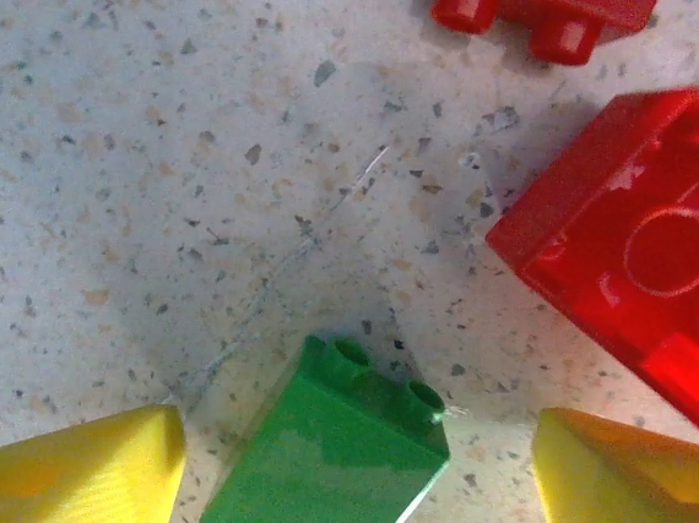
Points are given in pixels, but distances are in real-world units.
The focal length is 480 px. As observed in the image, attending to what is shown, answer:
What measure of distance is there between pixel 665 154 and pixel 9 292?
0.383ft

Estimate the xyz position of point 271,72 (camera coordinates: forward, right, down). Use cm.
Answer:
(8.2, -1.3, -3.2)

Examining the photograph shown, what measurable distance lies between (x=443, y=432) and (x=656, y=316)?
4.2 cm

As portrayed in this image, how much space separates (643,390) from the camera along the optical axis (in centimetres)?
9.4

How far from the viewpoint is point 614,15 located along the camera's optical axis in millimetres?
63

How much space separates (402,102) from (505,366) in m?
0.05

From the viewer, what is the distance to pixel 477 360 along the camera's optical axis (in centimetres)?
9.4

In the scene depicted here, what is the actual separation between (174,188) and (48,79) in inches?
1.13

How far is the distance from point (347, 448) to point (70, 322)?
61 millimetres

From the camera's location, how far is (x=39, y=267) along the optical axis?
9.3 cm

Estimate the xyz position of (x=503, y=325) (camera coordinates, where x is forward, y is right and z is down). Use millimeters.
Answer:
(92, 30, 12)

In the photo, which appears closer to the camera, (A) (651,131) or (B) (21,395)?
(A) (651,131)

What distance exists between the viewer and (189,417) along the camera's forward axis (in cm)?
10.1

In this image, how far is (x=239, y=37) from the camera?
0.08 metres

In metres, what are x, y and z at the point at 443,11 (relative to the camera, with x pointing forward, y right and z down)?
(0.070, 0.014, -0.037)

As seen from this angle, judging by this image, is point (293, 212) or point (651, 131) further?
point (293, 212)

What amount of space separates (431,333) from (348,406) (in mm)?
22

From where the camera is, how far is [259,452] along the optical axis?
0.09m

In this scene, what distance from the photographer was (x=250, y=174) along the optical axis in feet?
0.28

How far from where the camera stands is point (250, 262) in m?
0.09
